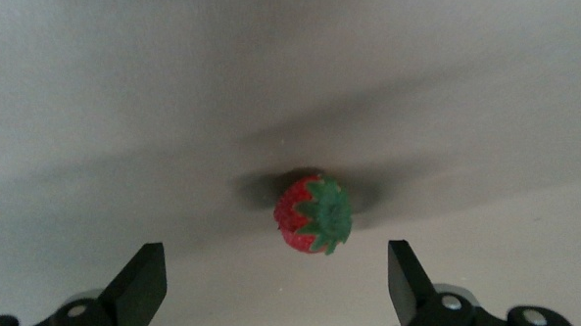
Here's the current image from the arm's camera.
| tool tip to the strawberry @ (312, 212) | 2.5 centimeters. |
